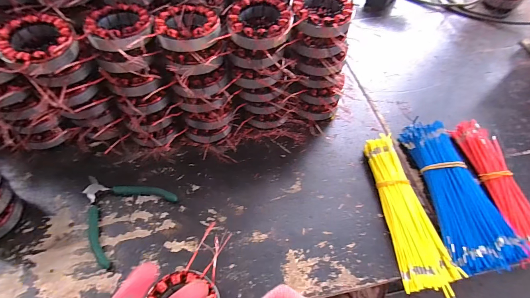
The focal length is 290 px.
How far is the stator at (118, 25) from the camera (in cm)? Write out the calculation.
Endpoints: (83, 28), (152, 28)
True size ≈ 9.3 cm
Size in pixels = 152 − 83 = 69 px
Distance = focal length × true size ÷ size in pixels = 290 × 9.3 ÷ 69 = 39.1 cm
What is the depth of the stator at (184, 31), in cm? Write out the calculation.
Endpoints: (154, 28), (221, 28)
True size ≈ 9.1 cm
Size in pixels = 221 − 154 = 67 px
Distance = focal length × true size ÷ size in pixels = 290 × 9.1 ÷ 67 = 39.4 cm
